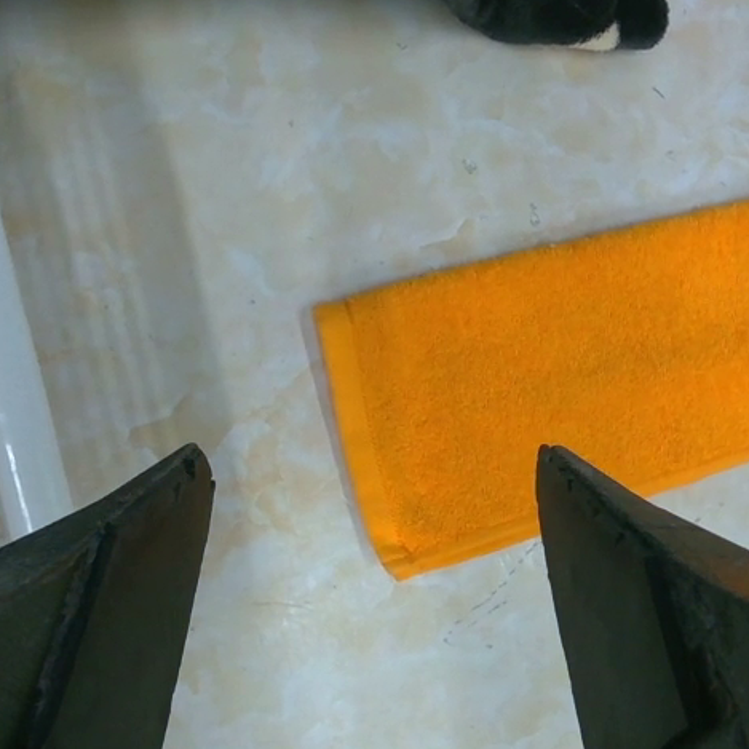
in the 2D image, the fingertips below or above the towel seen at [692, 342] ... below
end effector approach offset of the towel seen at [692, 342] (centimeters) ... 14.3
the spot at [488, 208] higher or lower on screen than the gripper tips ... higher
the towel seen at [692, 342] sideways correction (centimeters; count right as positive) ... 15.3
